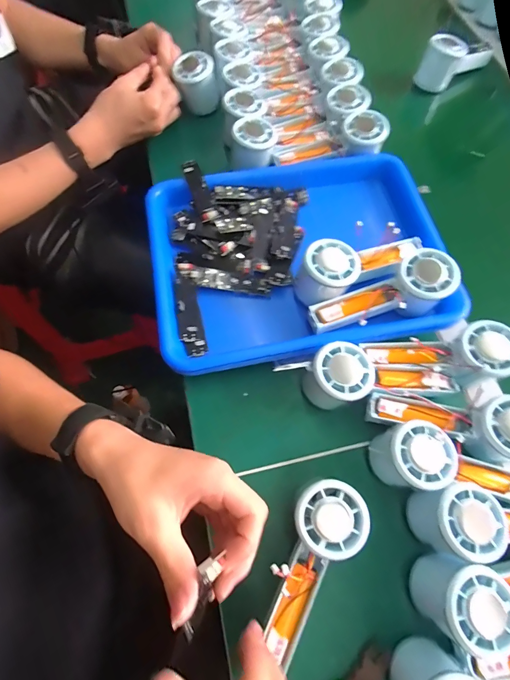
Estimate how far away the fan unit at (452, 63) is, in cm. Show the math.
Edge pixels: (428, 41), (489, 62)
True size ≈ 10.9 cm
Size in pixels = √((489 - 428)² + (62 - 41)²) = 65 px
Focal length ≈ 340 px
Distance = focal length · true size / size in pixels = 340 · 10.9 / 65 = 57.0 cm
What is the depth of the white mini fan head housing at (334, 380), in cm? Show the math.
Edge pixels: (302, 377), (375, 377)
True size ≈ 7.5 cm
Size in pixels = 375 - 302 = 73 px
Distance = focal length · true size / size in pixels = 340 · 7.5 / 73 = 34.9 cm
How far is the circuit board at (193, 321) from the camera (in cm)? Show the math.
Edge pixels: (180, 275), (196, 357)
True size ≈ 9.3 cm
Size in pixels = √((196 - 180)² + (357 - 275)²) = 84 px
Distance = focal length · true size / size in pixels = 340 · 9.3 / 84 = 37.6 cm
